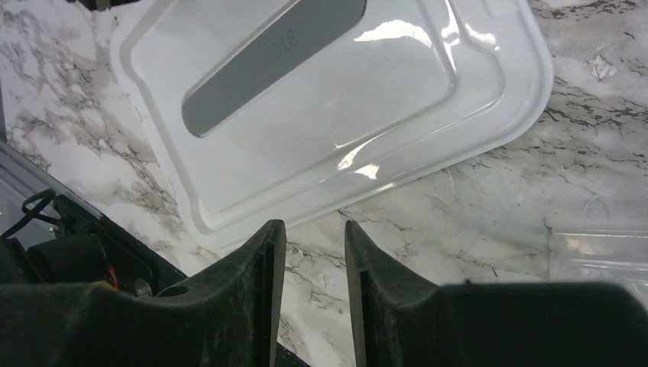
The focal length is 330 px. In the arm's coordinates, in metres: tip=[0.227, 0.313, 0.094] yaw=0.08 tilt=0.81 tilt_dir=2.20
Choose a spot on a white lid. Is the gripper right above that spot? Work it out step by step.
White lid: pixel (379, 93)
Where the gripper would land: (377, 192)
Gap right in the picture ~ 0.001 m
Gap up in the picture ~ 0.062 m
Picture right, in the arm's axes = (cos(yaw), sin(yaw)) = (cos(0.08), sin(0.08)) = (0.997, 0.080)
Picture up, in the arm's axes = (-sin(yaw), cos(yaw)) = (-0.080, 0.997)
Move = gap right * picture right + gap up * picture up = 0.001 * (0.997, 0.080) + 0.062 * (-0.080, 0.997) = (-0.004, 0.062) m
New position = tip + move = (0.227, 0.313) + (-0.004, 0.062) = (0.223, 0.375) m
Length of the move = sqrt((-0.004)**2 + 0.062**2) = 0.062 m
Lined up (within 0.02 m)? 0.062 >= 0.02, so no
